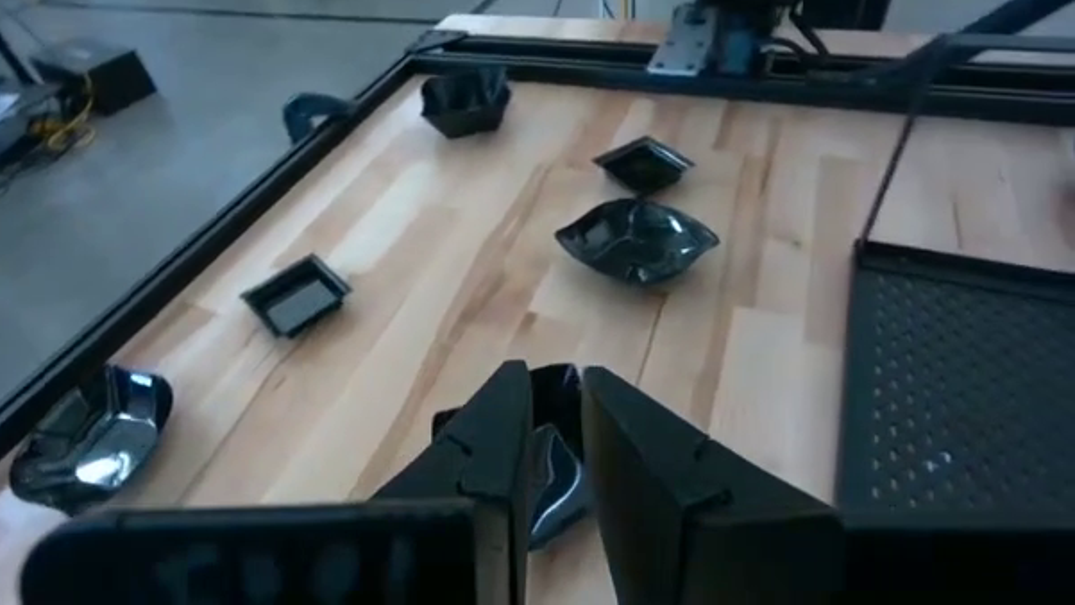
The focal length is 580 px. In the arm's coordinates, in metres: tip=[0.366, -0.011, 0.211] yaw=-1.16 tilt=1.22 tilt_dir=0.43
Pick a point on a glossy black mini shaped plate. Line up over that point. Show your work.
Glossy black mini shaped plate: pixel (635, 238)
Going straight down, the gripper lands: below the picture
Offset right in the picture ≈ 0.071 m
Offset up in the picture ≈ 0.265 m
Picture right, in the arm's axes = (cos(yaw), sin(yaw)) = (cos(-1.16), sin(-1.16)) = (0.399, -0.917)
Picture up, in the arm's axes = (-sin(yaw), cos(yaw)) = (0.917, 0.399)
Move = offset right × picture right + offset up × picture up = 0.071 × (0.399, -0.917) + 0.265 × (0.917, 0.399) = (0.271, 0.041) m
New position = tip + move = (0.366, -0.011) + (0.271, 0.041) = (0.637, 0.030) m
Distance to move = √(0.271² + 0.041²) = 0.274 m
Already lined up (within 0.02 m)? 0.274 ≥ 0.02, so no
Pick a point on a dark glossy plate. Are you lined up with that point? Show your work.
Dark glossy plate: pixel (95, 437)
Going straight down, the gripper lands: below the picture
Offset right in the picture ≈ -0.269 m
Offset up in the picture ≈ 0.131 m
Picture right, in the arm's axes = (cos(yaw), sin(yaw)) = (cos(-1.16), sin(-1.16)) = (0.399, -0.917)
Picture up, in the arm's axes = (-sin(yaw), cos(yaw)) = (0.917, 0.399)
Move = offset right × picture right + offset up × picture up = -0.269 × (0.399, -0.917) + 0.131 × (0.917, 0.399) = (0.013, 0.299) m
New position = tip + move = (0.366, -0.011) + (0.013, 0.299) = (0.379, 0.288) m
Distance to move = √(0.013² + 0.299²) = 0.299 m
Lined up (within 0.02 m)? 0.299 ≥ 0.02, so no
